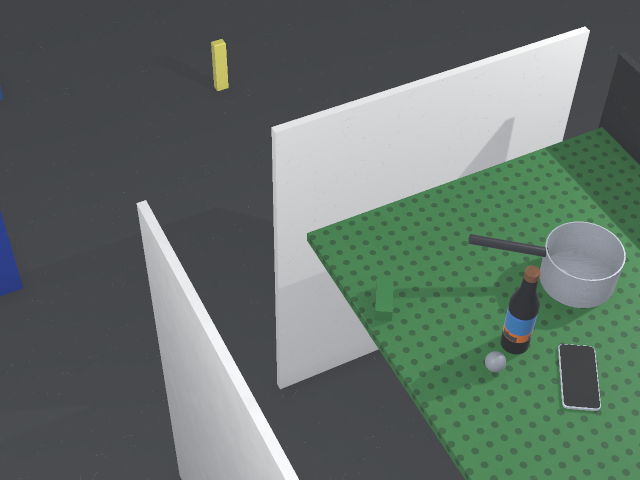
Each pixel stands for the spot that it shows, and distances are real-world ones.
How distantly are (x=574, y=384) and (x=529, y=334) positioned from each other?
5.27 inches

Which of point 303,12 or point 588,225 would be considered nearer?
point 588,225

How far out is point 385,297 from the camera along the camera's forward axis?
2287 mm

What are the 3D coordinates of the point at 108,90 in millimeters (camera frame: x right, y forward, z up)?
(-792, 4019, 560)

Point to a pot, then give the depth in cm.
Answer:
(574, 257), 240.8 cm

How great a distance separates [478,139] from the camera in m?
2.751

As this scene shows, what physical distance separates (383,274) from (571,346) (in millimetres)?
432

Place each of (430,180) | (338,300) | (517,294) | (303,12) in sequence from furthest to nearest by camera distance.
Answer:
1. (303,12)
2. (338,300)
3. (430,180)
4. (517,294)

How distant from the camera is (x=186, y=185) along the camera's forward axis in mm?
3691

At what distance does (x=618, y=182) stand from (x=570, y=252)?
27.5 cm

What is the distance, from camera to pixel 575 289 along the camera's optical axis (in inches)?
89.52

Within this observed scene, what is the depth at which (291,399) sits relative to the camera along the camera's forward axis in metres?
3.114

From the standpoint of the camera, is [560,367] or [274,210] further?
[274,210]

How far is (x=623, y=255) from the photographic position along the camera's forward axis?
229.9 centimetres

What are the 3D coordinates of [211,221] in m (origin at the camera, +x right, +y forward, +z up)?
(-0.362, 3.580, 0.062)

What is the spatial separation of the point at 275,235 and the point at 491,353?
70.0cm

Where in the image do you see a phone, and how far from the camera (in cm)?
[579, 377], 218.5 cm

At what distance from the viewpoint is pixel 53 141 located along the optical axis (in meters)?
3.828

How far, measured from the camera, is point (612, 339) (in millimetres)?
2261
